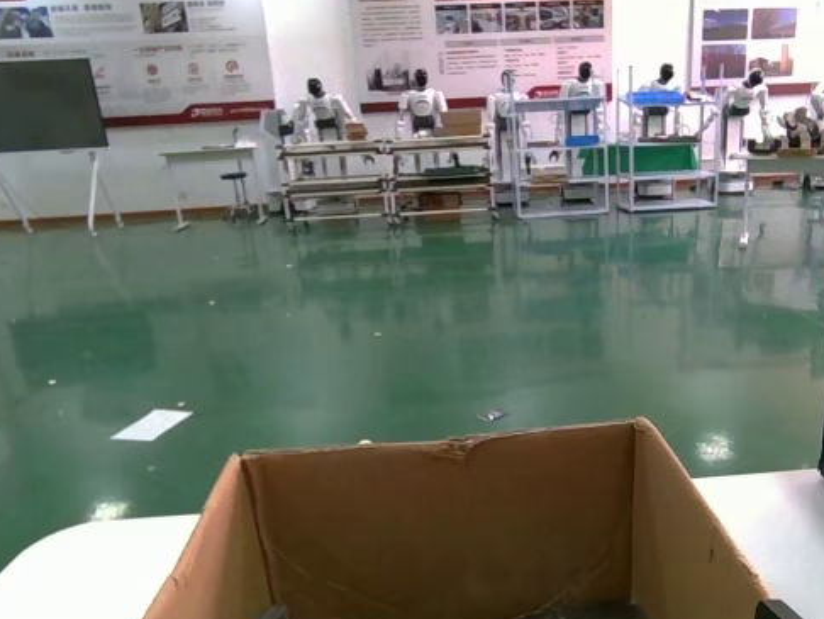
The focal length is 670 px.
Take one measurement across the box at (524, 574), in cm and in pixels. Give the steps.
Physical size ~ 25.1 cm
Endpoints: (184, 551), (764, 591)
Size in pixels = sqrt((764 - 184)**2 + (591 - 551)**2) = 581 px
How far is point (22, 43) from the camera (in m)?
5.57
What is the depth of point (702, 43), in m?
6.13
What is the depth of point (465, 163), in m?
5.86
